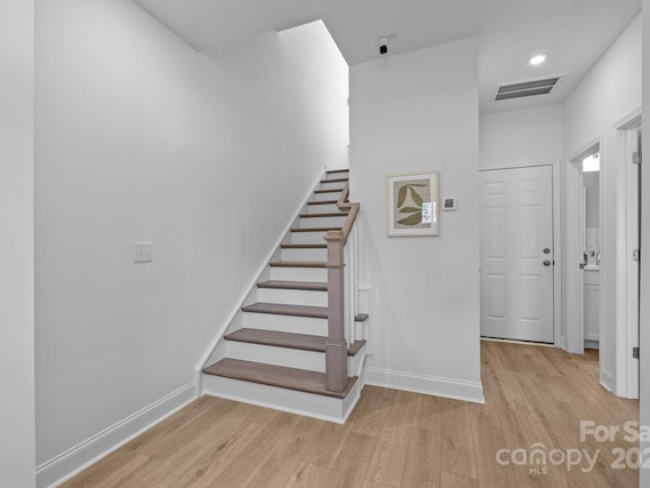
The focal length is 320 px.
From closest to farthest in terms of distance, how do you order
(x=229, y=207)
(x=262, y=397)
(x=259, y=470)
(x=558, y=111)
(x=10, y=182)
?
(x=10, y=182) → (x=259, y=470) → (x=262, y=397) → (x=229, y=207) → (x=558, y=111)

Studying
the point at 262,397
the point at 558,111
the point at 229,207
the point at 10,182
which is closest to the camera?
the point at 10,182

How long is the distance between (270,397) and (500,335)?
2763mm

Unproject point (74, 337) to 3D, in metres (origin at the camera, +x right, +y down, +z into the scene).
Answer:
(-1.23, 0.46, 1.59)

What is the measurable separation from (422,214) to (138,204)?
6.25ft

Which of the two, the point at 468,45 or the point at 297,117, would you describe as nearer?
the point at 468,45

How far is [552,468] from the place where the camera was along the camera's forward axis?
1.55m

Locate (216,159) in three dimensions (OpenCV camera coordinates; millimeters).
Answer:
(-848, -663, 2502)

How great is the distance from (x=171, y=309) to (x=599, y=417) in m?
2.85

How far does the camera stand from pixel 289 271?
10.1ft

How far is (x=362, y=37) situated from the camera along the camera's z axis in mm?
2232

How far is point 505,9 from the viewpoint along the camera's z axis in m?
1.94

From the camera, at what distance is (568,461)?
5.22ft

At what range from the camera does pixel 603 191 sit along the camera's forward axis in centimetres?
249

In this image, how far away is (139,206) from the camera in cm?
190

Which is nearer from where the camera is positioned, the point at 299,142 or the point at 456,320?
the point at 456,320

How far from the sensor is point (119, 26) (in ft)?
5.86

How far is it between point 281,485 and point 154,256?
145 centimetres

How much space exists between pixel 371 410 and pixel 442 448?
52 centimetres

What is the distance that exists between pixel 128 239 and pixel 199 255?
0.54 meters

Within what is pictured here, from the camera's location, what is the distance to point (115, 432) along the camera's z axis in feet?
5.80

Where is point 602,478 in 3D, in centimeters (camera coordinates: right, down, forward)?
(132, 112, 147)
